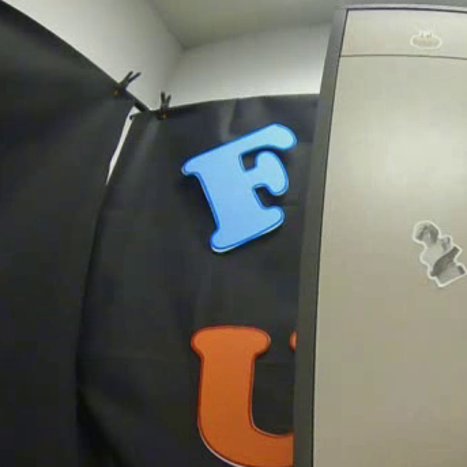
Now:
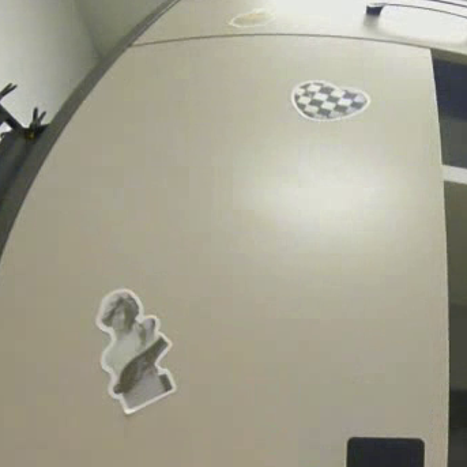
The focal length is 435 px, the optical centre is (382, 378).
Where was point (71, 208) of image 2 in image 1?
[366, 178]
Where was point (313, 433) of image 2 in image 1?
out of view
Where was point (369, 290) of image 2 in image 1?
out of view
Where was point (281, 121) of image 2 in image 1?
out of view
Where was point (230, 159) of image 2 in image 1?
[465, 155]
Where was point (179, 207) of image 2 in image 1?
[444, 183]
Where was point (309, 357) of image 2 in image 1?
out of view
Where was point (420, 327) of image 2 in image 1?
out of view
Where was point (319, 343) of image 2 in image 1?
out of view
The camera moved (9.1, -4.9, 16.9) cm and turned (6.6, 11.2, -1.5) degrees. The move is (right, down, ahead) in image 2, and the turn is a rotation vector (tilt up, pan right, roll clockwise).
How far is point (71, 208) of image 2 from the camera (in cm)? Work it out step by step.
Same point in image 1: (366, 178)
Lens distortion: too large to triangulate
Depth ≈ 17.2 cm
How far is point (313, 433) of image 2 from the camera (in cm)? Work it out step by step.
Same point in image 1: out of view, so can't triangulate
Depth ≈ 18.7 cm
